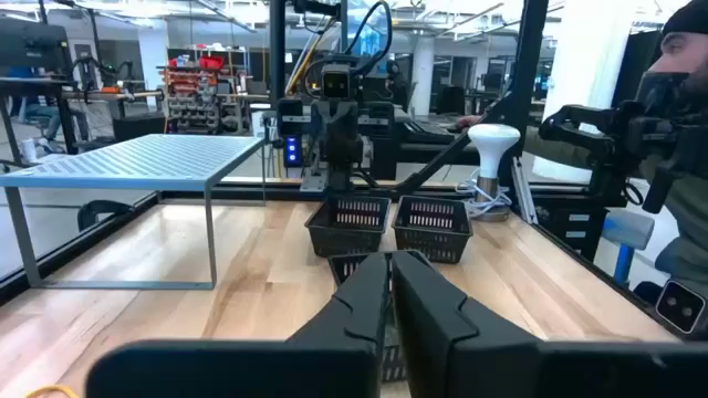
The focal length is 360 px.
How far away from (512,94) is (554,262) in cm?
34.3

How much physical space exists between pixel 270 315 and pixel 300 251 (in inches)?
6.21

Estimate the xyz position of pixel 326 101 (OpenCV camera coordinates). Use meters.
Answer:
(-0.046, -0.156, 0.552)

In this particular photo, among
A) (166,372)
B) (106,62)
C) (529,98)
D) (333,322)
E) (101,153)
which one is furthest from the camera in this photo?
(106,62)

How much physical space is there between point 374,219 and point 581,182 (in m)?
0.591

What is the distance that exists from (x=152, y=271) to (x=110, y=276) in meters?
0.047

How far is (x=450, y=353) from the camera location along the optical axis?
0.202 ft

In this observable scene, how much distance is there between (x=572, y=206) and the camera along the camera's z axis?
2.517ft

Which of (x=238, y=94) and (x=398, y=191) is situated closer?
(x=398, y=191)

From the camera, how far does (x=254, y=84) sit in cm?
395.0

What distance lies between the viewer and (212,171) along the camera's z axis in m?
0.415

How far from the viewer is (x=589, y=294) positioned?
17.33 inches

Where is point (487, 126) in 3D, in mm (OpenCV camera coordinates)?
(240, -140, 658)

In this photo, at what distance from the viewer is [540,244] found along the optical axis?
1.891 feet

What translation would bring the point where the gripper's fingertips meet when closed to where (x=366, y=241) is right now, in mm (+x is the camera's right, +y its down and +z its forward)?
(3, 35, 387)

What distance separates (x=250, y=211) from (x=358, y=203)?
216mm

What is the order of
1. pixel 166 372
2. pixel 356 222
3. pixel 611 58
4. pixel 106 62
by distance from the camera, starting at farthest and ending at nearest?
pixel 106 62, pixel 611 58, pixel 356 222, pixel 166 372

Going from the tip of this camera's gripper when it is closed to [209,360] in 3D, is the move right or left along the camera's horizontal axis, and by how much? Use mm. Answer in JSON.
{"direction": "left", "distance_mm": 25}

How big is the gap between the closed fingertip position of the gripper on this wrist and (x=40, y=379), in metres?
0.351

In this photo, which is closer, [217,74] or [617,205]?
[617,205]

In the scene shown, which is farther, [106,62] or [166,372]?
[106,62]

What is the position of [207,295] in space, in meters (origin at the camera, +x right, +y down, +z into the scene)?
(-0.174, 0.108, 0.415)

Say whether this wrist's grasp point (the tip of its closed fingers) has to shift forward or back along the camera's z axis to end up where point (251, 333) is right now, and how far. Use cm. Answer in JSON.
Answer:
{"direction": "forward", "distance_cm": 24.5}

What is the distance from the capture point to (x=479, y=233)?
614 mm

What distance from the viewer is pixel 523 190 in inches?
27.78

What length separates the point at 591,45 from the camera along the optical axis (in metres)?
3.204

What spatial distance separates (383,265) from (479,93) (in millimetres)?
3799
